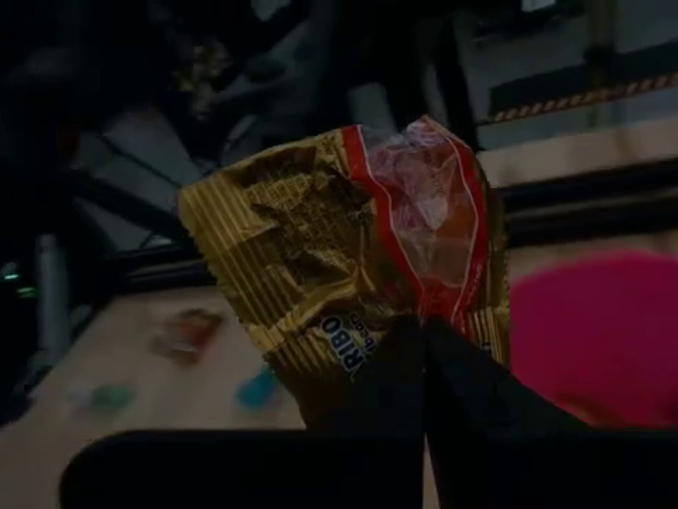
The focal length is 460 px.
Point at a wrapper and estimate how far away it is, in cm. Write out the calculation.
Position in the image: (343, 226)
Endpoints: (231, 303), (502, 223)
Span in pixels = sqrt((502 - 231)**2 + (303 - 223)**2) = 283 px
Physical span ~ 6.8 cm
Depth = focal length * physical span / span in pixels = 460 * 6.8 / 283 = 11.1 cm
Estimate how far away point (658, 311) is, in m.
0.203
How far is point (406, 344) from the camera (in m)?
0.087
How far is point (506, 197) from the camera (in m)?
0.434
